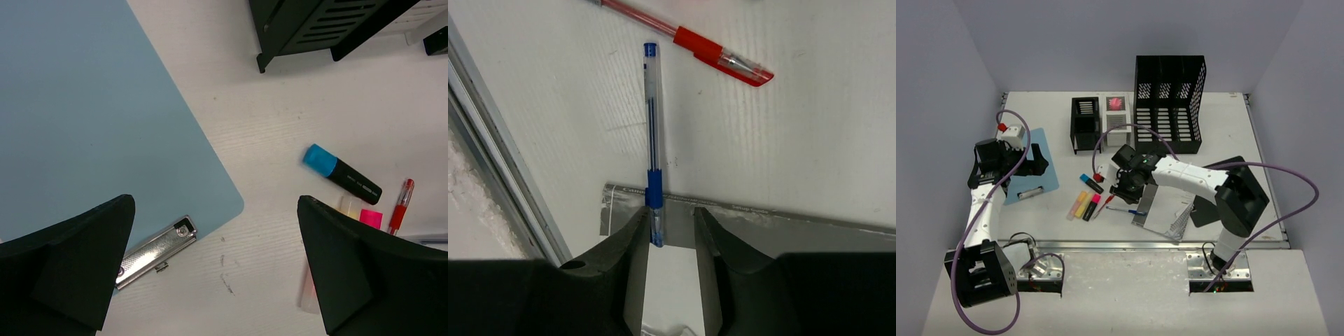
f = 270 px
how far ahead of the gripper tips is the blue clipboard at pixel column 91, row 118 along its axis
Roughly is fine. 13 centimetres
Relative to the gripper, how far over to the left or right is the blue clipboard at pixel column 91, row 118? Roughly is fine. left by 13 centimetres
